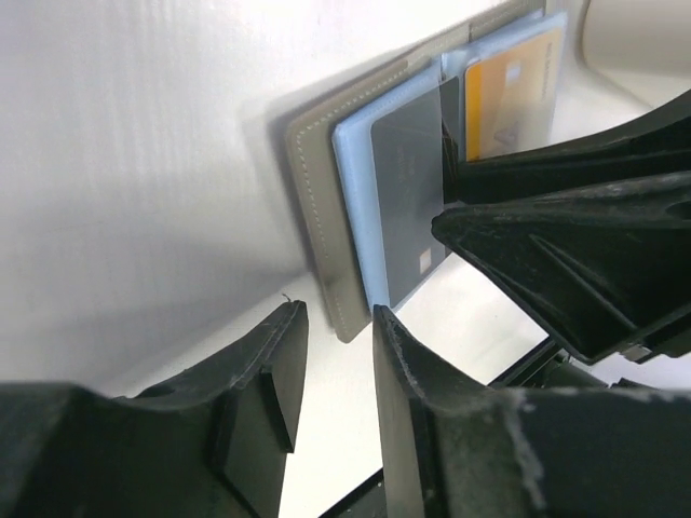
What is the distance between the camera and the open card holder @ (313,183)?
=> I'd say 5.3 in.
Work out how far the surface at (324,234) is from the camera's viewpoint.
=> It's about 5.8 in away.
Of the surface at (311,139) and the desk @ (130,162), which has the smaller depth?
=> Should be the desk @ (130,162).
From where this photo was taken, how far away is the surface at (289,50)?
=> 4.8 in.
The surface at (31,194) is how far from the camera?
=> Looks like 3.8 in.
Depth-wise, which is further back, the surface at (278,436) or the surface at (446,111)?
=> The surface at (446,111), I'd say.
